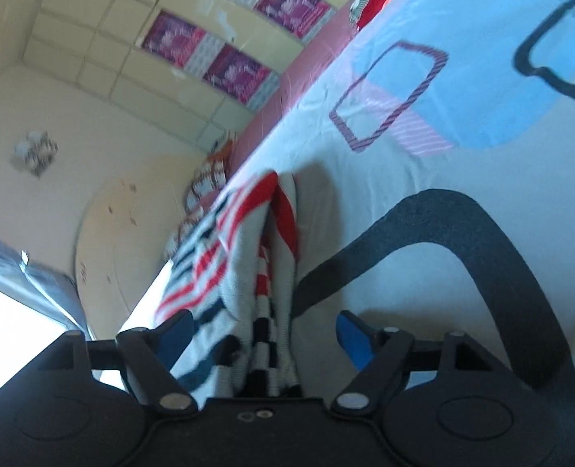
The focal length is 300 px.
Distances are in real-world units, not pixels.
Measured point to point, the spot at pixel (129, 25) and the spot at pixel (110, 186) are 5 ft apart.
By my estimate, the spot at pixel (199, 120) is 8 ft from the camera.
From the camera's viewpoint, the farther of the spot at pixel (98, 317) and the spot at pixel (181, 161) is the spot at pixel (181, 161).
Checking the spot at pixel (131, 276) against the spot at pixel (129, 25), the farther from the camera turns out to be the spot at pixel (129, 25).
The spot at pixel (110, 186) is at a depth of 6 ft.
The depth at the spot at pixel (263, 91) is 8 ft.
